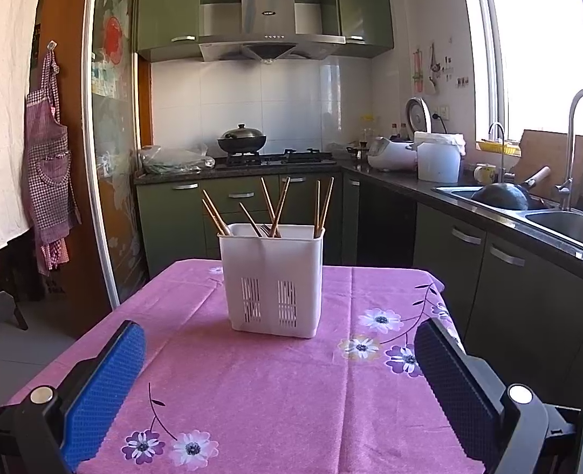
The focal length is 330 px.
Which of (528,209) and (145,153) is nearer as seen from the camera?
(528,209)

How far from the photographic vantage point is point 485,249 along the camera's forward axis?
0.83 m

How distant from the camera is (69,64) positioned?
1.10m

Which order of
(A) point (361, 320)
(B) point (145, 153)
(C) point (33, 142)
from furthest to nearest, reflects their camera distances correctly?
1. (B) point (145, 153)
2. (C) point (33, 142)
3. (A) point (361, 320)

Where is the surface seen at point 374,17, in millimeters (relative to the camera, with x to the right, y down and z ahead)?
(606, -1545, 1925)

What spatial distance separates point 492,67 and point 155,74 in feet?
7.45

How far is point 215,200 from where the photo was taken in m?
1.97

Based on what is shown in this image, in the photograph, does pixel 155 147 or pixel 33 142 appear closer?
pixel 33 142

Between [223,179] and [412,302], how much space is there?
1573 millimetres

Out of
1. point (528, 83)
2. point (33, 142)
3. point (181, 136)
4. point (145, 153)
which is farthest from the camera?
point (181, 136)

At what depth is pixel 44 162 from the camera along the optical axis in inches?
44.48

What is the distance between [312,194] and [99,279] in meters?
1.33

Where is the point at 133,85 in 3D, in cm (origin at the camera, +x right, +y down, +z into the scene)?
(-102.2, -99.1, 183.3)

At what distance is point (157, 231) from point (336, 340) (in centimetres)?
175.6

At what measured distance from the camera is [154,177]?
1.88 metres

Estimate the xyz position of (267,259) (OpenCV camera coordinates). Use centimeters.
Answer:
(-3.2, 3.1, 44.9)

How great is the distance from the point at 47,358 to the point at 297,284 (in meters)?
1.70

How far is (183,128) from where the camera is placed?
2304 millimetres

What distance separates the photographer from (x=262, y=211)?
80.39 inches

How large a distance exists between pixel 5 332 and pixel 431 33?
3.32 m

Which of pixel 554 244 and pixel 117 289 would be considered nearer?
pixel 554 244

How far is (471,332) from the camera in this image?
902mm

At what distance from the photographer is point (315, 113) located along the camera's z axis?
8.067 ft
